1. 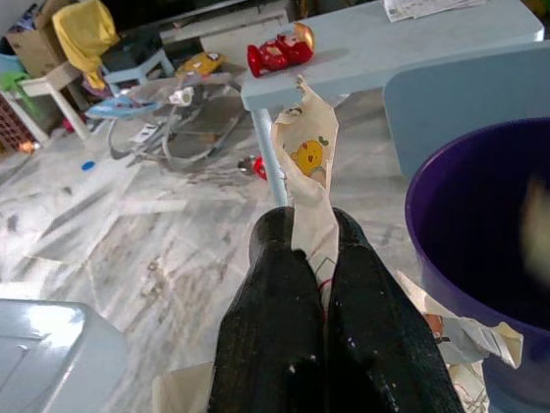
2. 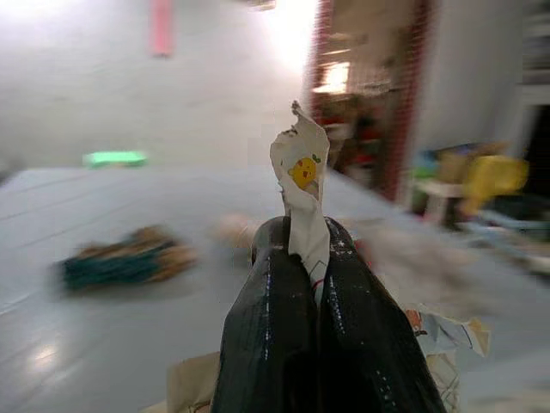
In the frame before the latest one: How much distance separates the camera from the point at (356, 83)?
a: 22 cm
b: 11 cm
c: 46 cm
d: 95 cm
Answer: d
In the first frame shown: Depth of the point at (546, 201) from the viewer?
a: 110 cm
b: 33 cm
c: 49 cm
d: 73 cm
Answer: c
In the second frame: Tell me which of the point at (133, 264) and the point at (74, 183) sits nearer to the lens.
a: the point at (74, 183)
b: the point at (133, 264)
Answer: b
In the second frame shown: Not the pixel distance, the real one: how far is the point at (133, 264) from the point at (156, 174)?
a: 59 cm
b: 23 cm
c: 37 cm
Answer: a
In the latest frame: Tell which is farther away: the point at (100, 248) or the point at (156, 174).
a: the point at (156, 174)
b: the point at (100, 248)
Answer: a
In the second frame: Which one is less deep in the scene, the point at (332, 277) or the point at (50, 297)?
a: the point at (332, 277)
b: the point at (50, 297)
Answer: a
